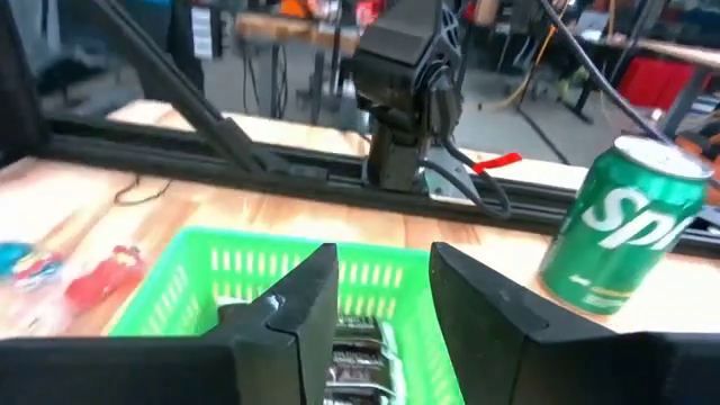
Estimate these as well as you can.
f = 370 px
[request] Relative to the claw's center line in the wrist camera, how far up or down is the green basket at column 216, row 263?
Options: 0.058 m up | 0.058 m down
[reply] 0.058 m down
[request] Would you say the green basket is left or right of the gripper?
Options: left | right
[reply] left
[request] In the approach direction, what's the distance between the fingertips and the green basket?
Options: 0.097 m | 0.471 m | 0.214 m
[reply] 0.097 m
